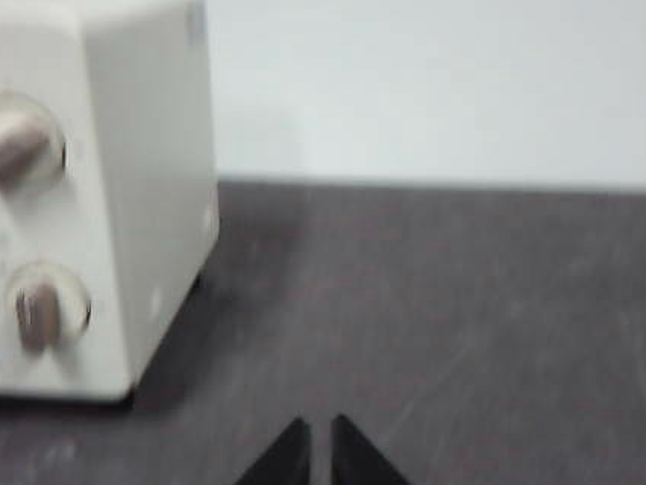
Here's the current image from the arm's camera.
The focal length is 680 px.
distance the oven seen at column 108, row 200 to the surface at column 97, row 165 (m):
0.017
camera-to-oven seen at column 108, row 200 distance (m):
0.286
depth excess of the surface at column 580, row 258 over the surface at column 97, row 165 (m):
0.286
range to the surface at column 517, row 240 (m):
0.594
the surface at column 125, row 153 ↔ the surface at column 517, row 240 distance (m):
0.388
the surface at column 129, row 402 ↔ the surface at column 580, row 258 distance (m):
0.379
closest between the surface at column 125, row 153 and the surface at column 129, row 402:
surface at column 125, row 153
